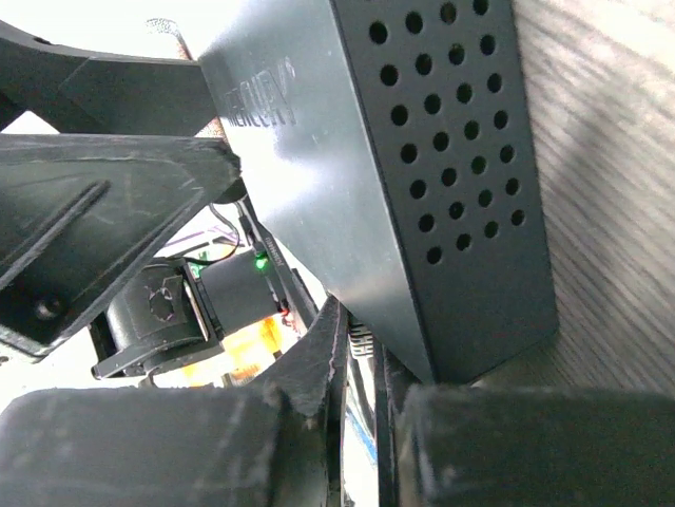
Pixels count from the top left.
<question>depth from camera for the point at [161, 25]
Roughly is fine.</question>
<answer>That's 0.46m.</answer>
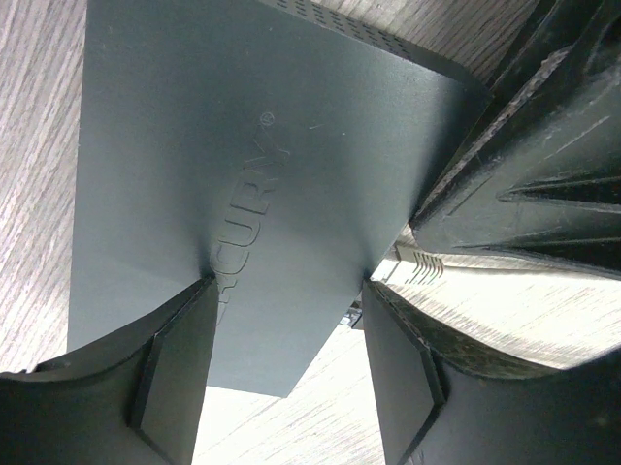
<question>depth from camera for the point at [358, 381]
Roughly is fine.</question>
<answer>That's 0.24m.</answer>
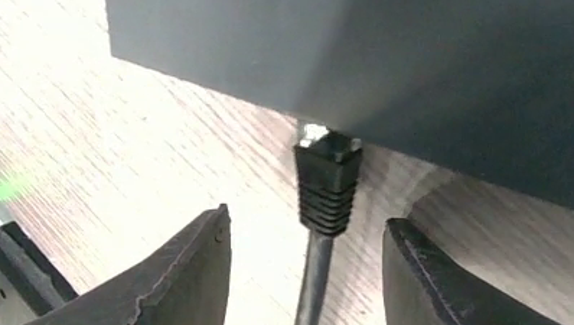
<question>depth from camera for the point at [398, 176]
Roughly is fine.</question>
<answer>That's 0.14m.</answer>
